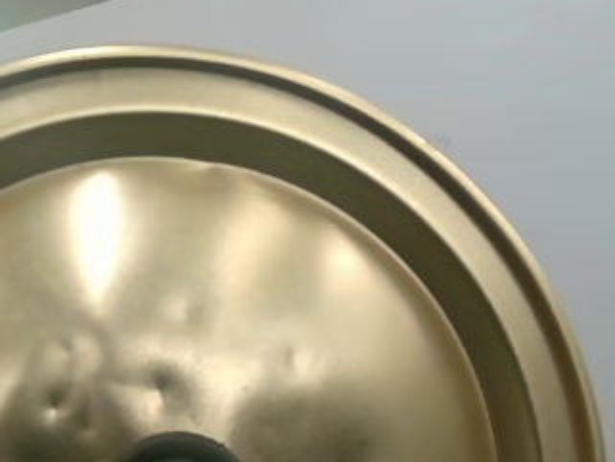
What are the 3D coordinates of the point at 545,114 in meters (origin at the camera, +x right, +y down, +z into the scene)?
(0.129, -0.063, 0.426)

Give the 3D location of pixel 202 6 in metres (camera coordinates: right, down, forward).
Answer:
(-0.059, -0.123, 0.424)

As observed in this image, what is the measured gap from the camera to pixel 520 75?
1.406 feet

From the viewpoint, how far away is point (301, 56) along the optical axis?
1.386 feet

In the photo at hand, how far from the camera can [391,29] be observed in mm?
428

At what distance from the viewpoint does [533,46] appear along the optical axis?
16.98 inches

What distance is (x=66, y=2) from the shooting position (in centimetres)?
318.0

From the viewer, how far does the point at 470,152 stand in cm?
42.0

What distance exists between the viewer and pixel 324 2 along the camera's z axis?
428 mm

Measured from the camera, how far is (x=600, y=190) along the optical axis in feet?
1.384

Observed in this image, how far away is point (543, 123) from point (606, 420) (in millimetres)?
167

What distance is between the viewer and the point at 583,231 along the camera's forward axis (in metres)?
0.418

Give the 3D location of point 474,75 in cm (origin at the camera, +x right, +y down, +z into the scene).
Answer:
(9.1, -8.4, 42.7)
